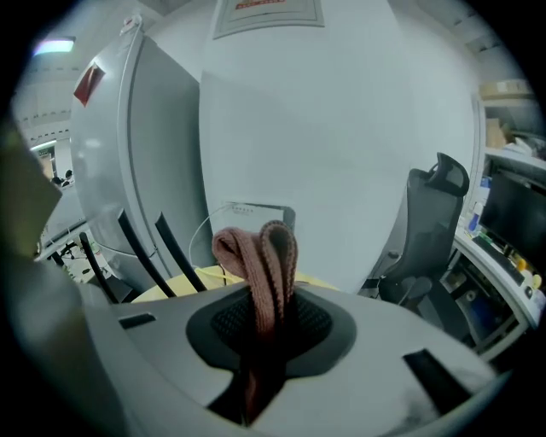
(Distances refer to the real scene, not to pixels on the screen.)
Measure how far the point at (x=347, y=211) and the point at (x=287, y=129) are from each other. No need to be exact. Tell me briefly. About 0.39 metres, straight-line.
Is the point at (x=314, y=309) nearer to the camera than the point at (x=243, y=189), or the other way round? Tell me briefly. The point at (x=314, y=309), I think.
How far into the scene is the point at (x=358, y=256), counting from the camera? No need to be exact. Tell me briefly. Estimated at 0.56 metres.
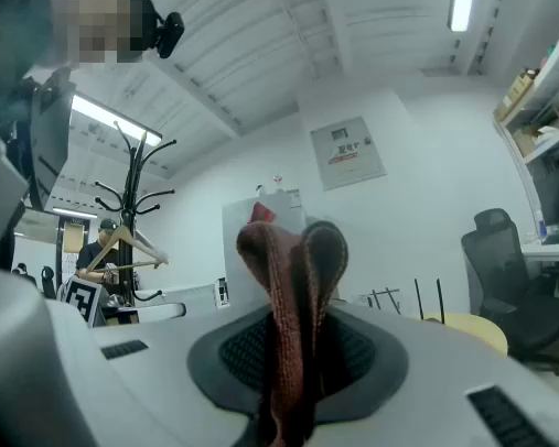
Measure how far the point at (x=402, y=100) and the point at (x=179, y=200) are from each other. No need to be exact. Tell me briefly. About 3.17 metres, straight-line.
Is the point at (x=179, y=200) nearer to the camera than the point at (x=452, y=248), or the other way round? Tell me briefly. The point at (x=452, y=248), I think.
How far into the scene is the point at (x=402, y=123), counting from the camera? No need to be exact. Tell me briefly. Estimated at 0.96 metres.
